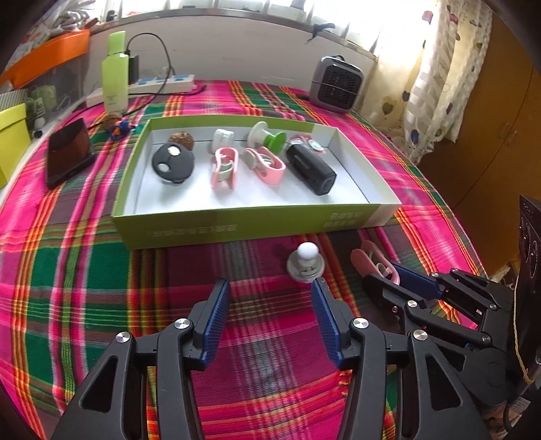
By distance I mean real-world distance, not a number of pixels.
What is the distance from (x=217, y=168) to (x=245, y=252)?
7.7 cm

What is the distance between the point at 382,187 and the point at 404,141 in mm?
579

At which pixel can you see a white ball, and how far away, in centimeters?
(306, 265), 13.3 centimeters

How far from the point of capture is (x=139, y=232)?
11.3cm

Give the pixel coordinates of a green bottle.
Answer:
[115,85]

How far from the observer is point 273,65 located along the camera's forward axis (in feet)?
1.607

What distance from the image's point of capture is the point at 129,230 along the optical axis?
11.0cm

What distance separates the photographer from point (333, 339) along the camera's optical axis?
0.074 metres

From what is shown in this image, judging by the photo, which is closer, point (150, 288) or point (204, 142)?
point (150, 288)

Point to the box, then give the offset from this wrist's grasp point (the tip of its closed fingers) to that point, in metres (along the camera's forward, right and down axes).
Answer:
(237, 228), offset (0.008, -0.022, -0.036)

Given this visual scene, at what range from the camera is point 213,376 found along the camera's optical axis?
95mm

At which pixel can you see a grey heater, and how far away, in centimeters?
(336, 85), 37.1 centimeters

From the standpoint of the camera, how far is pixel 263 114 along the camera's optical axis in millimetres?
305

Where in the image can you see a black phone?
(69,152)

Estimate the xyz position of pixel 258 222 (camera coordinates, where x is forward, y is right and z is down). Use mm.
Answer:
(139, -8, -5)

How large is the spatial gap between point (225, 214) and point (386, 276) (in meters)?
0.136

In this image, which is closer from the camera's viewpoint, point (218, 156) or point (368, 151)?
point (218, 156)

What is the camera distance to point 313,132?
253 millimetres

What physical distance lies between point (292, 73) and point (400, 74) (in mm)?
388

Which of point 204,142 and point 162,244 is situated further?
point 204,142

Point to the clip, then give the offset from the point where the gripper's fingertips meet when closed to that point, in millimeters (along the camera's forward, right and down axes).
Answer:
(363, 259), offset (22, 75, -12)

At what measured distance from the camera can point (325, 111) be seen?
1.353 ft

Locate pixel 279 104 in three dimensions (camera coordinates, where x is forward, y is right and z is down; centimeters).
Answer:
(36.7, 1.9, -25.4)
